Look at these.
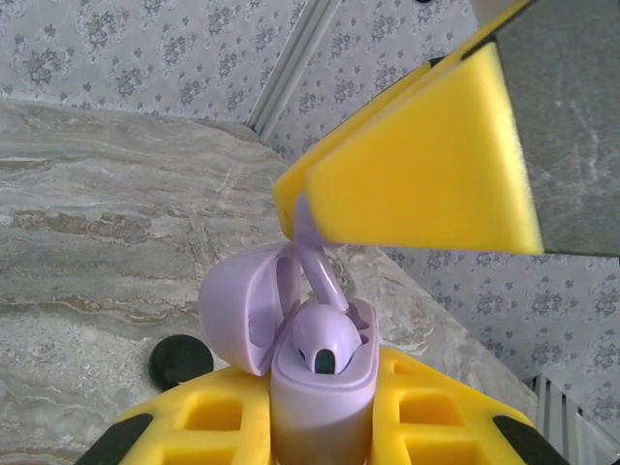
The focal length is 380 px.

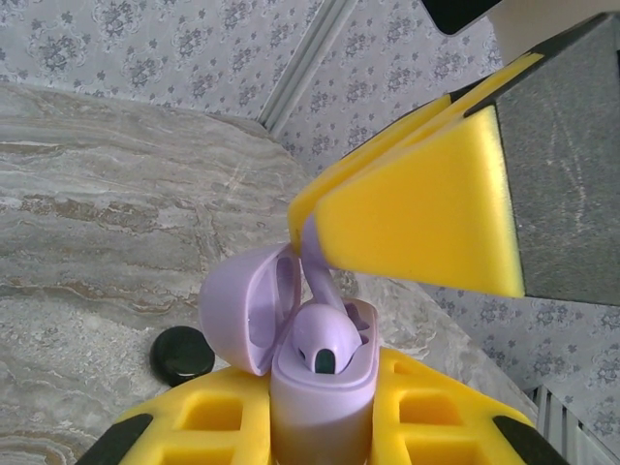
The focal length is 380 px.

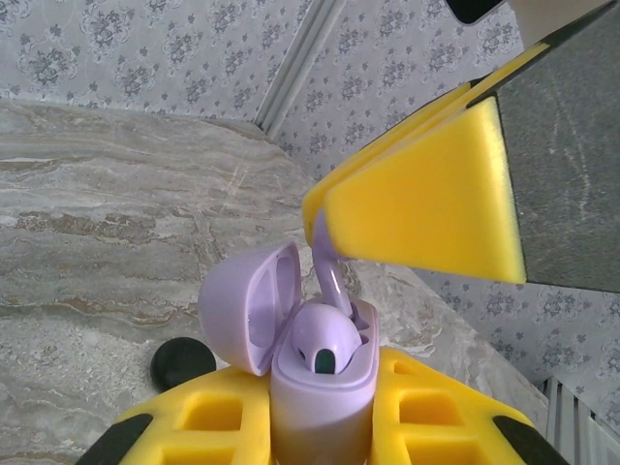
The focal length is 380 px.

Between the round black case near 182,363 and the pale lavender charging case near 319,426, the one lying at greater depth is the round black case.
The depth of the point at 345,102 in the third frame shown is 752 mm.
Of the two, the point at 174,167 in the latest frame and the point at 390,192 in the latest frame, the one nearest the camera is the point at 390,192 in the latest frame.
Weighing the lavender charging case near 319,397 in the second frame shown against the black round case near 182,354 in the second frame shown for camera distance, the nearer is the lavender charging case.
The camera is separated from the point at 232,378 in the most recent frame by 77 mm.
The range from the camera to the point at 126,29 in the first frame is 518 mm.
